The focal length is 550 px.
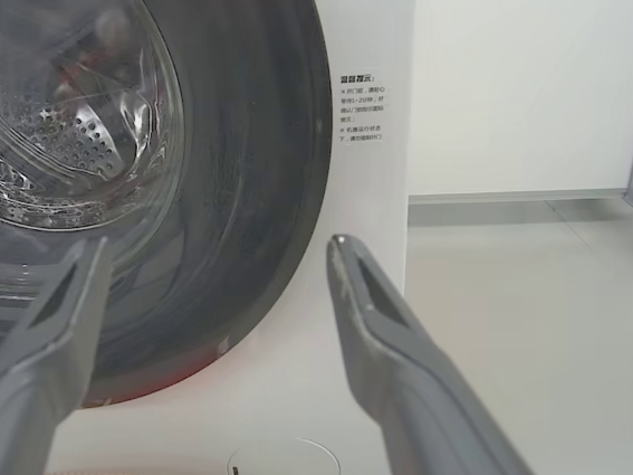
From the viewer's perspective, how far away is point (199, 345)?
0.437m

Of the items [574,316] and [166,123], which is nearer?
[166,123]

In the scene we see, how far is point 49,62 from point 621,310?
0.920 m

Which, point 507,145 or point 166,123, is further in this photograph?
point 507,145

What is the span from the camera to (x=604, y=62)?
40.66 inches

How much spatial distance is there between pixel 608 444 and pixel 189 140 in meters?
0.633

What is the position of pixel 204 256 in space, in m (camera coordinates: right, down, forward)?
(-0.085, 0.014, 0.413)

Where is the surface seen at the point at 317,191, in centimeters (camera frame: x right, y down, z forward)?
(0.0, -3.2, 38.9)

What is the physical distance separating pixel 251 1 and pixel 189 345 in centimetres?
26.1

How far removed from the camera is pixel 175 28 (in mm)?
346

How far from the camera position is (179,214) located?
1.335ft

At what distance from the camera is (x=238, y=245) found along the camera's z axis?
40.7 cm

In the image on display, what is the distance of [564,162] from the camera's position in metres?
1.116

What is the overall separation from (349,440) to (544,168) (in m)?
0.767

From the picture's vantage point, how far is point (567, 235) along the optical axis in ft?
3.866

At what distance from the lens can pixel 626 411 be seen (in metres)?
0.754

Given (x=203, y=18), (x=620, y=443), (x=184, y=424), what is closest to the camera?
(x=203, y=18)

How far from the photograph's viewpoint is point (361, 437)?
1.808 ft

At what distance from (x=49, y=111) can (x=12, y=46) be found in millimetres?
54

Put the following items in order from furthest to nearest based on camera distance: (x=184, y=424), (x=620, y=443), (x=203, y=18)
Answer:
(x=620, y=443), (x=184, y=424), (x=203, y=18)

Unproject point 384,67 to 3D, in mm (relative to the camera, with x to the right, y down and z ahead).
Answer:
(45, -114, 380)

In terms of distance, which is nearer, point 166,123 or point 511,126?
point 166,123

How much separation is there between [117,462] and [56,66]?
38.5 centimetres
